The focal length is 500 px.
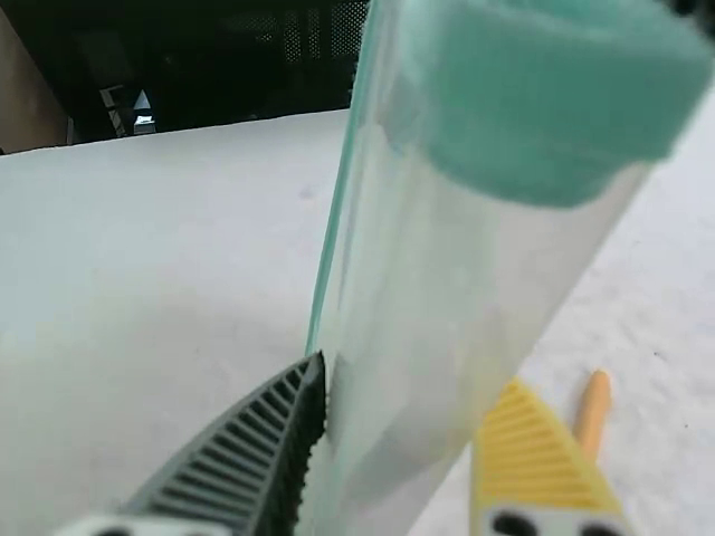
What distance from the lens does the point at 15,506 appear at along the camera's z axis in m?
0.221

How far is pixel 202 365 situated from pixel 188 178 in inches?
7.14

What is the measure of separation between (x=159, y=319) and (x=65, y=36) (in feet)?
3.969

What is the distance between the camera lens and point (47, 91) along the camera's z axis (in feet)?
3.988

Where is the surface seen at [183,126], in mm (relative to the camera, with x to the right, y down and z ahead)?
(-216, -172, 624)

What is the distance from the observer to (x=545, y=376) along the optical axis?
267mm

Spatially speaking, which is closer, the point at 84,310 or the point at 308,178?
the point at 84,310

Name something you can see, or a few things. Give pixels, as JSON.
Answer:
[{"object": "pouch", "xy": [469, 280]}]

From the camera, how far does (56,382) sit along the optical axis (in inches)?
10.49

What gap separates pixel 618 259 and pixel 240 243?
0.250m

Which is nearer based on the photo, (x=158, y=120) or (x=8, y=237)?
(x=8, y=237)

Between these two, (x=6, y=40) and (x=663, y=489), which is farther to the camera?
(x=6, y=40)

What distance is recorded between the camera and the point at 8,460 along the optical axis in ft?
0.775

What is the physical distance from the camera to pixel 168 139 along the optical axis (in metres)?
0.436

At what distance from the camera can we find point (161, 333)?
11.40 inches

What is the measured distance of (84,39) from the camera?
1.231 metres

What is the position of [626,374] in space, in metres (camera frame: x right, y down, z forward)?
(0.142, 0.057, 0.268)

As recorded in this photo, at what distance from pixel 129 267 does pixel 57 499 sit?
0.146 meters
